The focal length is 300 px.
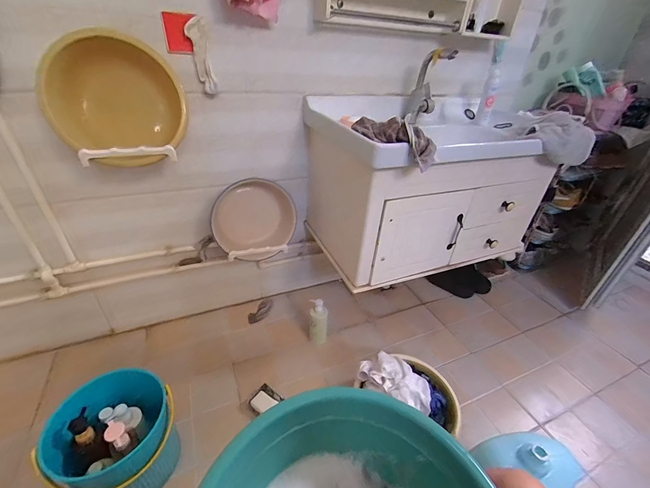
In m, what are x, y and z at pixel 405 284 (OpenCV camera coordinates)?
(0.421, 0.211, 1.569)

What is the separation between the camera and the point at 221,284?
185.3cm

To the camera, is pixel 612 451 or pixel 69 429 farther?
pixel 612 451

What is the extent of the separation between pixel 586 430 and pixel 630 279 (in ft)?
4.270

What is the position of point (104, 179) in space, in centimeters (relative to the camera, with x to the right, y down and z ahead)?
(-68.4, -20.1, 93.4)

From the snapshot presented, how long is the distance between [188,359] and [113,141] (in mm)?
801

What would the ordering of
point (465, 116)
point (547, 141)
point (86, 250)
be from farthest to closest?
point (465, 116)
point (86, 250)
point (547, 141)

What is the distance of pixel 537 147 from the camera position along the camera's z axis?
89.5 centimetres

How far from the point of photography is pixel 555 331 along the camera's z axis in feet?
4.519

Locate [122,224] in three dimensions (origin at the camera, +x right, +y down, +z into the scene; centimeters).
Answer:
(-68.7, -6.7, 102.2)

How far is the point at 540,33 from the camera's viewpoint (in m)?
1.217

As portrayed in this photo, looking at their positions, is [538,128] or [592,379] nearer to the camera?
[538,128]

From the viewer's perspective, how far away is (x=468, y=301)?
1.512 m

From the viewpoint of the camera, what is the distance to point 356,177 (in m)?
0.815

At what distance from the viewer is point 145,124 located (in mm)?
836

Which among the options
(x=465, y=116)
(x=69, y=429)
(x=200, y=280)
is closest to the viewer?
(x=69, y=429)

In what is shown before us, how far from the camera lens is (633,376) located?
118.7 cm

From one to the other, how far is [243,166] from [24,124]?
1.864 feet

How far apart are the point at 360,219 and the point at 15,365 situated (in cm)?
136.7

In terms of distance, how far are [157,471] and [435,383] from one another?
0.858 metres

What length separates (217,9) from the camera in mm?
814

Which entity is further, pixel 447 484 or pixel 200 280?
pixel 200 280

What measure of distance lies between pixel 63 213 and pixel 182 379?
66.8 cm
